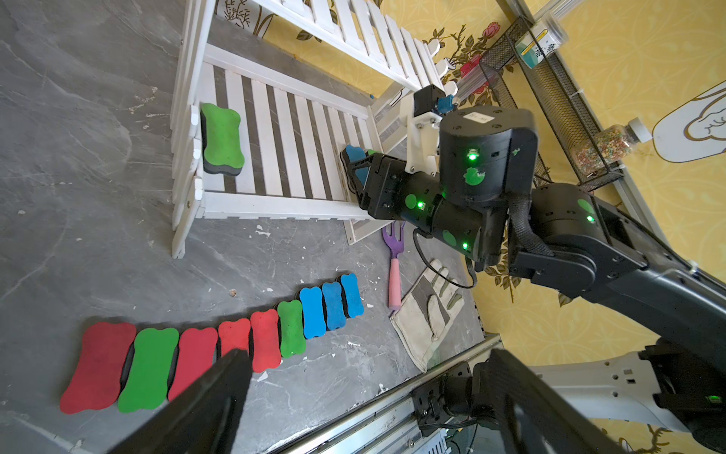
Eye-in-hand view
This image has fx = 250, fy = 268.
Input: Robot, how far are your fingertips from the blue eraser at (311, 295)?
A: 33in B: 13in C: 21in
Output: B
